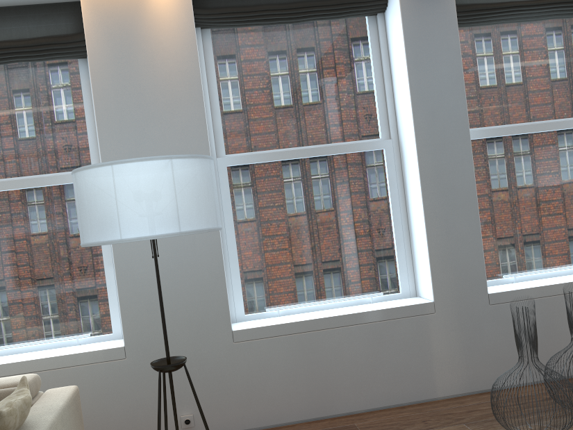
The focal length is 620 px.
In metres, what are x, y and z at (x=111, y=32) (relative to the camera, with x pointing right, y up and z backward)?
(-1.12, 1.16, -3.94)

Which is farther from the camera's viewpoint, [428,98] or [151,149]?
[428,98]

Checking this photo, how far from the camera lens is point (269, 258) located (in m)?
4.41

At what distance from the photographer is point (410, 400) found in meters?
4.20

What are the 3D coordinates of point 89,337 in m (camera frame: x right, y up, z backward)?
(-1.35, -0.85, -4.21)

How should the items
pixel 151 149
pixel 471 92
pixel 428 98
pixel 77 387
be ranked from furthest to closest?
1. pixel 471 92
2. pixel 428 98
3. pixel 151 149
4. pixel 77 387

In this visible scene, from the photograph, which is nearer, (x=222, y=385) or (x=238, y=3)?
(x=222, y=385)

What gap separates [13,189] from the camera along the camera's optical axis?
415 centimetres

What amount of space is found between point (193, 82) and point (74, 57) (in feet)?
2.89

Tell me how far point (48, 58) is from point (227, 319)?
2135 mm

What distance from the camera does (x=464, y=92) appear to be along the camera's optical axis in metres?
4.28

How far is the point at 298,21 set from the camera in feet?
14.5

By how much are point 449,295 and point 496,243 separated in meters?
0.70

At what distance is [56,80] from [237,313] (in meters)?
2.05

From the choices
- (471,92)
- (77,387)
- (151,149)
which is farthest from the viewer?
(471,92)

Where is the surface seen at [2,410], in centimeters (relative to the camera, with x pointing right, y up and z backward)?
(-119, -82, -254)

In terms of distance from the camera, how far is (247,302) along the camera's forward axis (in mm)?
4377

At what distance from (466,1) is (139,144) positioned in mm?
2606

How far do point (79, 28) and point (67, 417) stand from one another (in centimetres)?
257

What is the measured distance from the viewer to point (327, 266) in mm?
4467

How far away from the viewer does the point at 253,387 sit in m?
4.04

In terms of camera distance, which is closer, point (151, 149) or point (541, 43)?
point (151, 149)

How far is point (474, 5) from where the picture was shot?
4.52m
